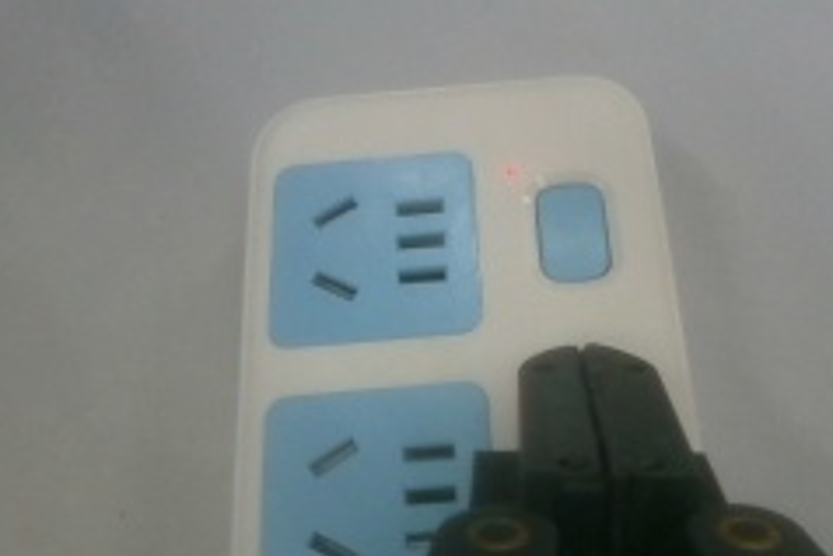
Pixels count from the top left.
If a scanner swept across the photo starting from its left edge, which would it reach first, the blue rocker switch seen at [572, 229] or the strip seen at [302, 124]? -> the strip
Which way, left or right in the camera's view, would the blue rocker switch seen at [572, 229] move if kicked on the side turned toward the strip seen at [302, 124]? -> right
